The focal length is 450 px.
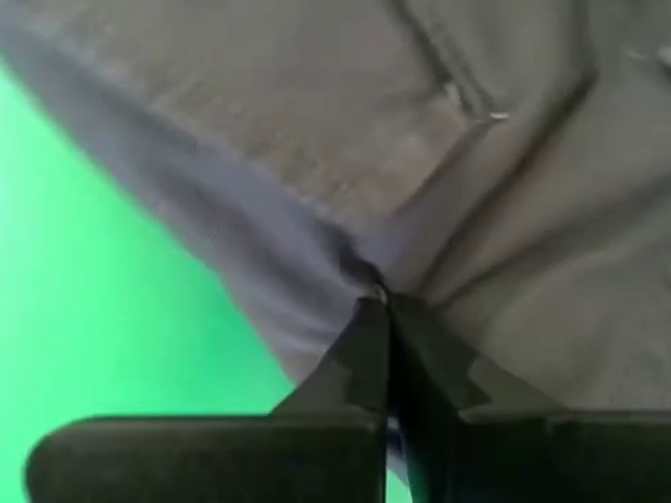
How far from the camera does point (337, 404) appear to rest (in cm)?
6.0

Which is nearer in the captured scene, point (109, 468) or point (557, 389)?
point (109, 468)

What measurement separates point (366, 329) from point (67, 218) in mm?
106

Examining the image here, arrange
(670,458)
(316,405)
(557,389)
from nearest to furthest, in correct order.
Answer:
(670,458) → (316,405) → (557,389)

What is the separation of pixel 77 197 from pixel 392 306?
103 millimetres

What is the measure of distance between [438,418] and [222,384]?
0.090m

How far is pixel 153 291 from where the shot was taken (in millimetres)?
137

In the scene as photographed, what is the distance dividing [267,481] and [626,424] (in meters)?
0.028

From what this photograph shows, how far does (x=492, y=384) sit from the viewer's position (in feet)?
0.212

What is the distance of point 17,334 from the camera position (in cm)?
14.1

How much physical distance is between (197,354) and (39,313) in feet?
0.169

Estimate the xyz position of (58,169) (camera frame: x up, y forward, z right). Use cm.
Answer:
(2.5, 13.8, -8.5)

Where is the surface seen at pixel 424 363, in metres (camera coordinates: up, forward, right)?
(-0.018, 0.073, 0.014)

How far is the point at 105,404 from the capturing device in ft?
0.462

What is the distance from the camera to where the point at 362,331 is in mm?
84

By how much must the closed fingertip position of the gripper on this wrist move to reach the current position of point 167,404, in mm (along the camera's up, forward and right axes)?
(-29, 31, -63)

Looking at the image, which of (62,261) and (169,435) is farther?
(62,261)

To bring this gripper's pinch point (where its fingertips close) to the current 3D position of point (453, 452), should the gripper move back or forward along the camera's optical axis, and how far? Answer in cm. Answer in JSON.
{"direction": "back", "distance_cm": 4.8}

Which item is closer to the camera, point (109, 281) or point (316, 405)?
point (316, 405)

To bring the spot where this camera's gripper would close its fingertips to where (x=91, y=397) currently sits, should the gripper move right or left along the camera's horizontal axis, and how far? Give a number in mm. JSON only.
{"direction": "left", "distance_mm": 87}

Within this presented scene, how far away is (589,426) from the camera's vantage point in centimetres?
3.4

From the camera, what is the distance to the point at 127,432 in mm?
34

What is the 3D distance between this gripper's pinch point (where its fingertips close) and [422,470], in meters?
0.038

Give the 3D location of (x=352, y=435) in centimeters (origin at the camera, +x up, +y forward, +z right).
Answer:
(-1.4, 3.4, 0.1)

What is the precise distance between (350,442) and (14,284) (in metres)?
0.147

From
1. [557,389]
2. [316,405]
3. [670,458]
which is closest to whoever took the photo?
[670,458]

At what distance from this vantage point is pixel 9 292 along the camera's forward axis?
14.1 cm
